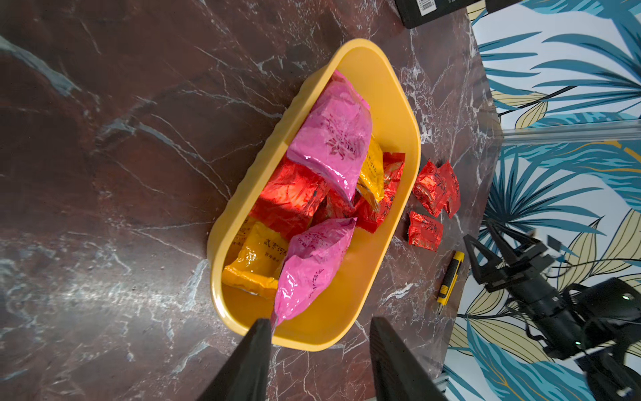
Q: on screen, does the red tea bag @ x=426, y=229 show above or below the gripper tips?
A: above
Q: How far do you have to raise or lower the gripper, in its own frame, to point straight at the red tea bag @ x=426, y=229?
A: down: 0.136 metres
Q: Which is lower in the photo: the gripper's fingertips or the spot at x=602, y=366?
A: the spot at x=602, y=366
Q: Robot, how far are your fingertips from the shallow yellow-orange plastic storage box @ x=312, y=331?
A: roughly 0.129 metres
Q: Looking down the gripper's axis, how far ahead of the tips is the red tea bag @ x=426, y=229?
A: roughly 0.272 metres
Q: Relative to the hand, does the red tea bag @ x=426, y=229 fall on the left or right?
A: right
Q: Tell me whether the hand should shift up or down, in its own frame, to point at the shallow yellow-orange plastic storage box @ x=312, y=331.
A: down
